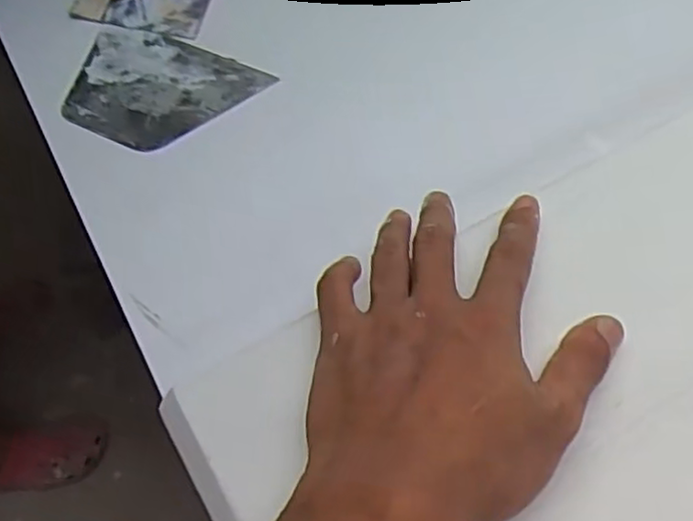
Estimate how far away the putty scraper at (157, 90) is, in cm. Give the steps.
Opposite edges: (96, 35), (257, 93)
True span ≈ 11.7 cm
Apparent span = √((257 - 96)² + (93 - 35)²) = 171 px
Focal length ≈ 710 px
Distance from the camera = focal length · true span / apparent span = 710 · 11.7 / 171 = 48.6 cm
